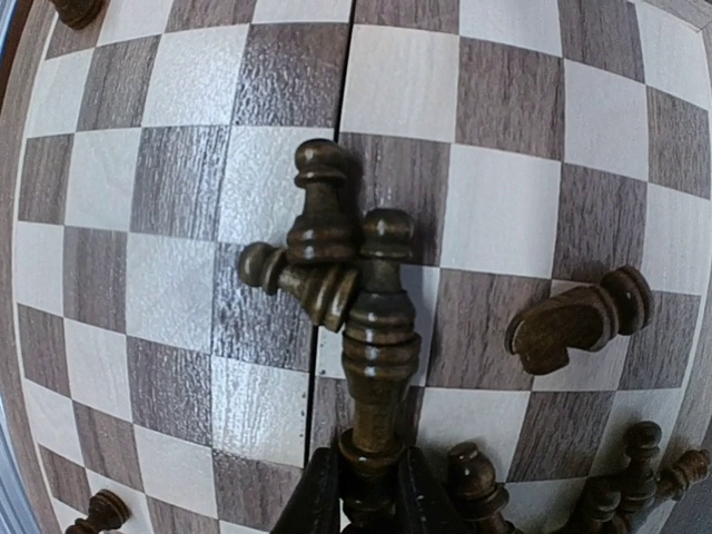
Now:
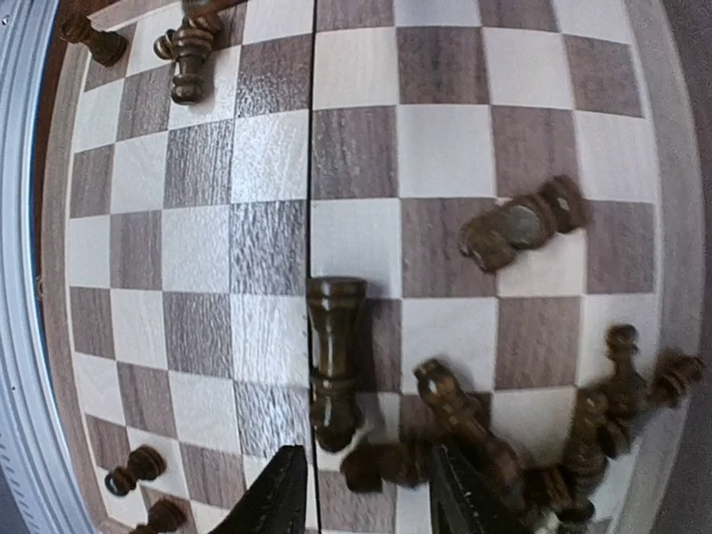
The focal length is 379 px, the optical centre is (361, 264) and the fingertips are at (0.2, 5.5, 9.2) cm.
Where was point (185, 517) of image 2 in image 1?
out of view
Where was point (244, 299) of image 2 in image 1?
[228, 364]
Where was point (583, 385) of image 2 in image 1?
[593, 474]
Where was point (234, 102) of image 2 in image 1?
[232, 102]
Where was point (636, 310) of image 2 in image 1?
[660, 405]
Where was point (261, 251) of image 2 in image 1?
[255, 311]
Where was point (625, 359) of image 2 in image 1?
[646, 460]
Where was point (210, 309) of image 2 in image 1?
[186, 368]
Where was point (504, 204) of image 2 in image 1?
[562, 292]
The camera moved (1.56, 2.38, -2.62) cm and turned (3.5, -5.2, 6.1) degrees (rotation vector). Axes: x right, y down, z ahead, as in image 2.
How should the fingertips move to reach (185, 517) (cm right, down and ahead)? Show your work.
In image 1: out of view, so can't triangulate
Estimated depth ~ 13.0 cm
Right of the camera ~ -7.9 cm
Down from the camera ~ 11.4 cm
Offset = (right, down, depth) - fingertips = (-7.9, 11.4, 13.0) - (0.2, 5.5, 9.2) = (-8.1, 5.9, 3.8) cm
Would closing now pinch that exact spot? no
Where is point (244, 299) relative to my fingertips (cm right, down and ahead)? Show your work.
In image 1: (228, 364)
Lens distortion: small
Without the rotation = (228, 364) rotated by (-3.5, 5.2, -6.1) degrees = (276, 398)
Parallax in y = 398 - 299 = 99 px
Pixels from centre = 398 - 264 = 134 px
Depth = (focal length * move down - pixels from centre * move ahead) / parallax = (379 * 2.38 - 134 * (-2.62)) / 99 = (902.02 - (-351.08)) / 99 = 1253.1 / 99 = 12.7 cm
Right of the camera = (x - centre x) * depth / focal length = (244 - 361) * 12.7 / 379 = -3.9 cm
Down from the camera = (y - centre y) * depth / focal length = (299 - 264) * 12.7 / 379 = 1.2 cm
Offset = (right, down, depth) - fingertips = (-3.9, 1.2, 12.7) - (0.2, 5.5, 9.2) = (-4.1, -4.3, 3.5) cm
Would closing now pinch that exact spot? no
